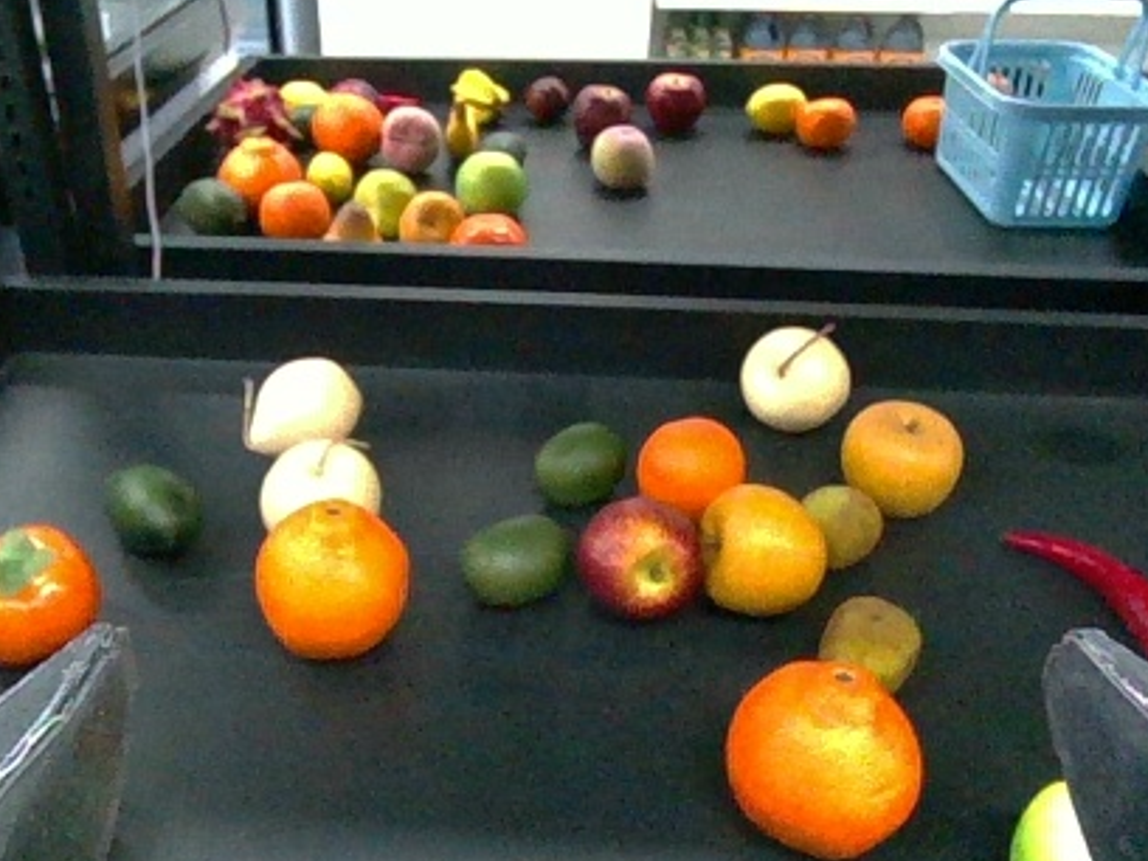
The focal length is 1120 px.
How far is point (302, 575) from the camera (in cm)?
67.7
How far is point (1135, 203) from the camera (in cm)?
140.9
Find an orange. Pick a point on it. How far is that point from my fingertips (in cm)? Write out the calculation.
Where the fingertips would meet: pixel (577, 670), depth ≈ 10.0 cm
Orange: pixel (825, 758), depth ≈ 55.8 cm
Ahead = object depth − fingertip depth = 55.8 − 10.0 = 45.8 cm
Right of the fingertips ≈ 16.0 cm
Down from the fingertips ≈ 14.7 cm
Total distance = √(ahead² + right² + down²) = √(45.8² + 16.0² + 14.7²) = 50.7 cm
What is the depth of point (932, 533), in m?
0.828
